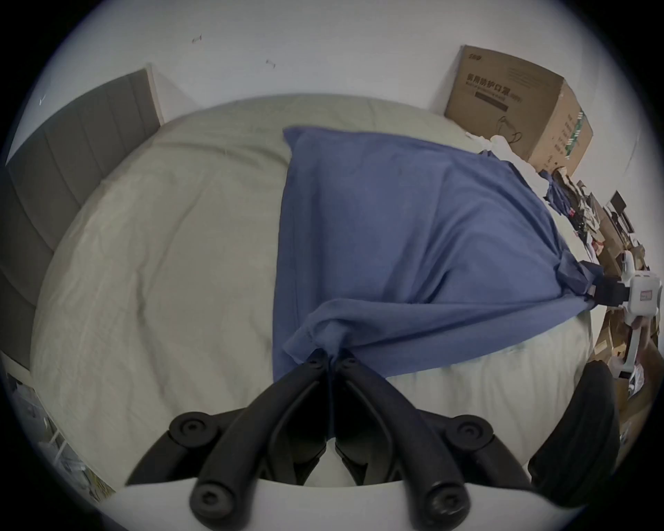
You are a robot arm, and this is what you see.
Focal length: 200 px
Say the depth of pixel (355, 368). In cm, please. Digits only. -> 8.2
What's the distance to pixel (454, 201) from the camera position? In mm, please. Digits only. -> 220
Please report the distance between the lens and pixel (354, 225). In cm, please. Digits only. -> 18.2
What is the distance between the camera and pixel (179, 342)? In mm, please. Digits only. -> 115
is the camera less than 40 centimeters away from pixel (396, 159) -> Yes
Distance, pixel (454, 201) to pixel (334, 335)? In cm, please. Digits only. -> 23.0
